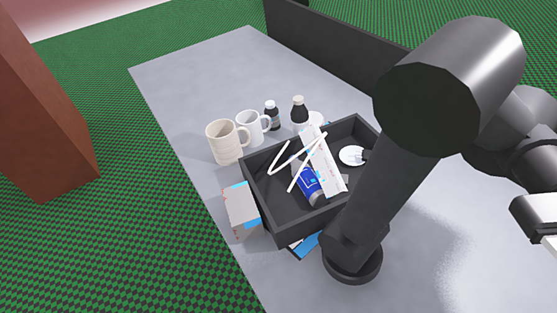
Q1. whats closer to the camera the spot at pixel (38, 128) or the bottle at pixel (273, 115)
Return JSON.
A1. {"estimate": "bottle at pixel (273, 115)"}

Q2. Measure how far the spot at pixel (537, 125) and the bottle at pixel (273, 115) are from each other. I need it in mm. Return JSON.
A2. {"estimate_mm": 672}

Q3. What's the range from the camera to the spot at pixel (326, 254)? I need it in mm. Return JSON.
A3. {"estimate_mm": 625}

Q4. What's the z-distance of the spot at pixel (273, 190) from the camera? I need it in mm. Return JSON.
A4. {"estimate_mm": 829}

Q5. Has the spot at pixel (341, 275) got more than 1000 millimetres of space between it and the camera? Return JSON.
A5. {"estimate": false}

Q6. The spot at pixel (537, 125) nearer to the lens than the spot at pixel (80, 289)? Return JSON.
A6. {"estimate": true}

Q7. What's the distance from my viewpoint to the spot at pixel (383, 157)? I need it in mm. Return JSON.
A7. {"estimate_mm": 368}

